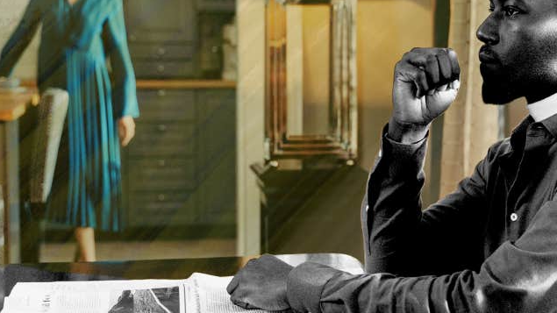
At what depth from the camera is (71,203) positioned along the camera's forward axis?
4.41 metres

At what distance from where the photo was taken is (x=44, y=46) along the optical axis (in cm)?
438

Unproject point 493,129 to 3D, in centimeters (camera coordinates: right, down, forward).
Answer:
(70, -9, 310)

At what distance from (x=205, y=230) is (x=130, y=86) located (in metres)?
0.78

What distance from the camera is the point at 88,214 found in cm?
444

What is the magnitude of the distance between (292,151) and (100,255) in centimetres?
114

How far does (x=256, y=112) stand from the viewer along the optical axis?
175 inches

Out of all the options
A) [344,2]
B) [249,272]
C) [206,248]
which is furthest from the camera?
[206,248]

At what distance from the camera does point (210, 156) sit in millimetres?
4712

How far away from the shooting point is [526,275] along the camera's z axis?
0.97m

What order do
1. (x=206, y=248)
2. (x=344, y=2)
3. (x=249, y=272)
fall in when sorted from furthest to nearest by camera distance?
1. (x=206, y=248)
2. (x=344, y=2)
3. (x=249, y=272)

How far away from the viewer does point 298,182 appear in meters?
3.89

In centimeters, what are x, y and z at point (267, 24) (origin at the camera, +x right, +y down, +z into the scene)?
(-5, -53, 389)

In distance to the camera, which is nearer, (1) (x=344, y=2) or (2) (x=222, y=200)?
(1) (x=344, y=2)

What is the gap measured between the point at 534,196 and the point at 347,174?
110 inches

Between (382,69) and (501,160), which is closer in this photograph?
(501,160)

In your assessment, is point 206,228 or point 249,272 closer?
point 249,272

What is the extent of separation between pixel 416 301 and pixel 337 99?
292cm

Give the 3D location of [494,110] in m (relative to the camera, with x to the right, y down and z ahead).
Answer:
(0.71, -0.15, 3.13)

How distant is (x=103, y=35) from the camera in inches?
172

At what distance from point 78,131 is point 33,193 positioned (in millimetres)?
330

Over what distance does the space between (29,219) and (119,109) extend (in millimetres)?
617

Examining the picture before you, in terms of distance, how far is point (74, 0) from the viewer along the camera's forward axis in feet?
14.5
